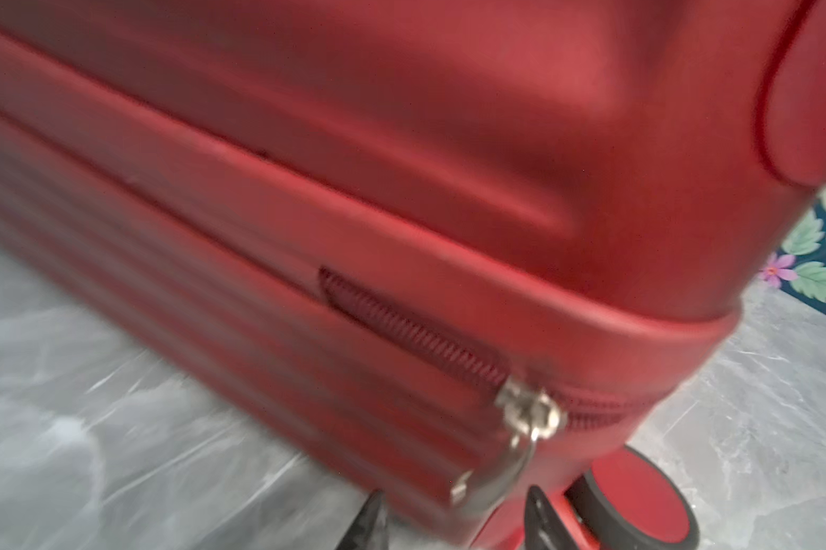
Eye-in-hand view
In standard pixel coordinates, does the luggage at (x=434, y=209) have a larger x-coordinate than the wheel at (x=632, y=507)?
no

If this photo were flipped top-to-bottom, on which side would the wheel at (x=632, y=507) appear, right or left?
right

